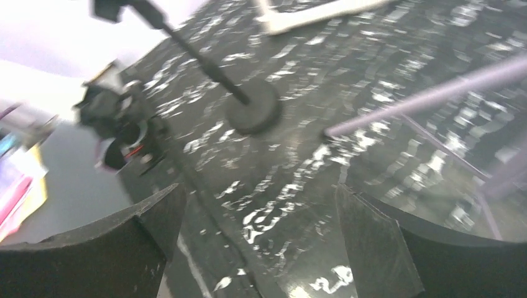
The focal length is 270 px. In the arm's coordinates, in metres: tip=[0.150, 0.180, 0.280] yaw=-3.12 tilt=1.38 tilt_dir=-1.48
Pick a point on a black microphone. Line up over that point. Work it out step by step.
Black microphone: at (253, 110)
Spot straight below the gripper: (323, 250)
Error right in the picture ≈ -0.098 m
Error up in the picture ≈ 0.250 m
Picture right, in the arm's axes = (cos(yaw), sin(yaw)) = (cos(-3.12), sin(-3.12)) = (-1.000, -0.022)
Picture up, in the arm's axes = (-sin(yaw), cos(yaw)) = (0.022, -1.000)
Move = error right · picture right + error up · picture up = -0.098 · (-1.000, -0.022) + 0.250 · (0.022, -1.000) = (0.104, -0.248) m
New position = tip + move = (0.150, 0.180) + (0.104, -0.248) = (0.254, -0.068) m
Distance to move = √(0.104² + (-0.248)²) = 0.269 m
Lined up to begin with (within 0.02 m)? 0.269 ≥ 0.02, so no
